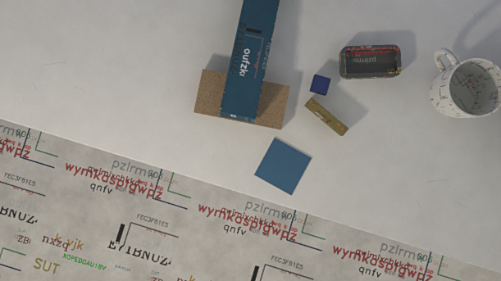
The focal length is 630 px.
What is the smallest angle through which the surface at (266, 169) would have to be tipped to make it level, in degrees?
0 degrees

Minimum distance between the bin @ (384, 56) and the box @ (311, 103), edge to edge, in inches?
2.3 inches

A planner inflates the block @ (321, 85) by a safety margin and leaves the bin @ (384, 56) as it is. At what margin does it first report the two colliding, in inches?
0.8 inches

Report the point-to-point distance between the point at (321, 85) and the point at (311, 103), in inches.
1.3 inches

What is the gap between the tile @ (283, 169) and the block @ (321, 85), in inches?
3.6 inches

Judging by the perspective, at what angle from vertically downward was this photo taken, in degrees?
1 degree

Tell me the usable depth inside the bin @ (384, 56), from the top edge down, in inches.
0.6 inches

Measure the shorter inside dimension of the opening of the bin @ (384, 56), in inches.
1.4 inches

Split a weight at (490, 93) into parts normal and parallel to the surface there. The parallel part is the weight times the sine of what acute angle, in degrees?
88 degrees

